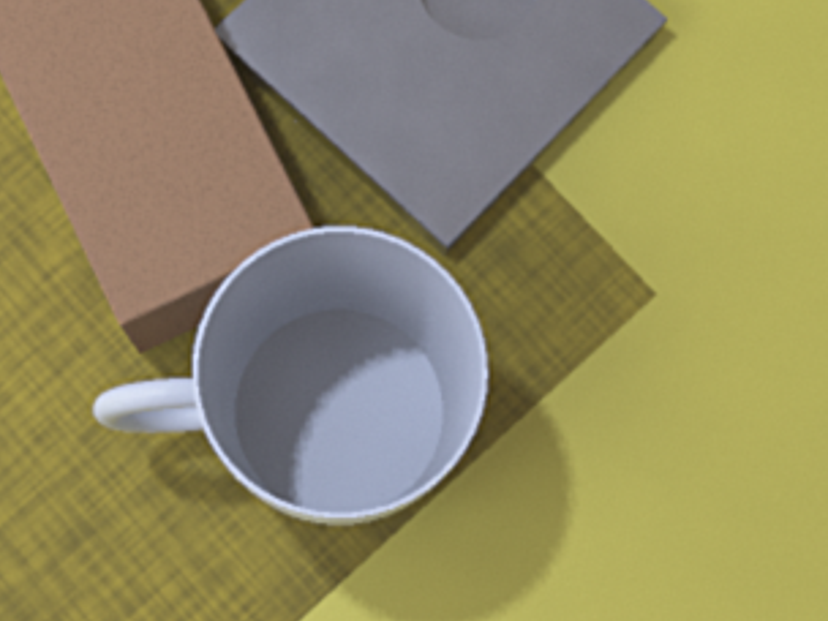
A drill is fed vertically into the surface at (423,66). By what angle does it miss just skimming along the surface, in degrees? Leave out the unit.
90
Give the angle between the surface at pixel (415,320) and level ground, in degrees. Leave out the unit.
84
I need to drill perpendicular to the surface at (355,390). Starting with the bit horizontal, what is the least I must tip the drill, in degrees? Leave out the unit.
90
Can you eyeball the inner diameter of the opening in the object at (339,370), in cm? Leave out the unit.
9.4
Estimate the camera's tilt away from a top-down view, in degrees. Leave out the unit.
11
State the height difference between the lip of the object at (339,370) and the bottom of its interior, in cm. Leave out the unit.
10.3
